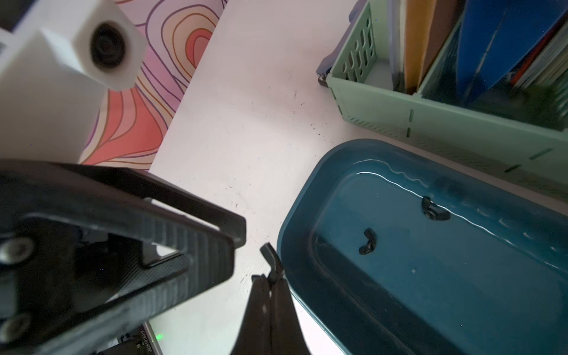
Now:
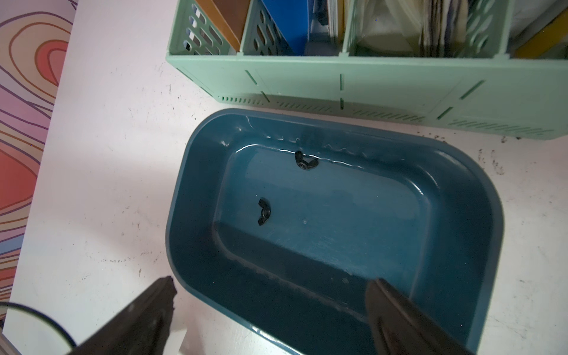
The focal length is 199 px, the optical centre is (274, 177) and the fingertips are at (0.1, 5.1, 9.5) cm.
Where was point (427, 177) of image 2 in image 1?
out of view
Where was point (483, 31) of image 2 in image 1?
out of view
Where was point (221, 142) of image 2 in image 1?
[346, 163]
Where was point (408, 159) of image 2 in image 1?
out of view
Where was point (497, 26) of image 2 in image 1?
out of view
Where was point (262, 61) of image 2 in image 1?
[443, 109]
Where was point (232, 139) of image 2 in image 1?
[357, 163]
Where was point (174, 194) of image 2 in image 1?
[296, 201]
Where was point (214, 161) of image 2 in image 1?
[332, 178]
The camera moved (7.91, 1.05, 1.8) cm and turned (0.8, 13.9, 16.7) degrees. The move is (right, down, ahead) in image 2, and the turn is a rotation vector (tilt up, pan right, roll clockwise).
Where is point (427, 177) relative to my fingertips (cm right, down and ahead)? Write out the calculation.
In image 1: out of view, so can't triangulate
Estimated depth ≈ 17.0 cm
Right of the camera = (x - centre x) * depth / focal length = (427 - 274) * 17.0 / 199 = 13.1 cm
Down from the camera = (y - centre y) * depth / focal length = (177 - 177) * 17.0 / 199 = 0.0 cm
Offset = (right, down, depth) - fingertips = (13.1, 0.0, 17.0) - (0.1, 5.1, 9.5) = (13.0, -5.1, 7.5) cm
Between the fingers? no
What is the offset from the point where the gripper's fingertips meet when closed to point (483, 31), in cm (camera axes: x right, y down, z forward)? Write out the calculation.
In image 1: out of view, so can't triangulate
Estimated depth ≈ 12.3 cm
Right of the camera ≈ 13.0 cm
Down from the camera ≈ -8.4 cm
Offset = (right, down, depth) - fingertips = (13.0, -8.4, 12.3) - (0.1, 5.1, 9.5) = (12.9, -13.5, 2.8) cm
Between the fingers? no
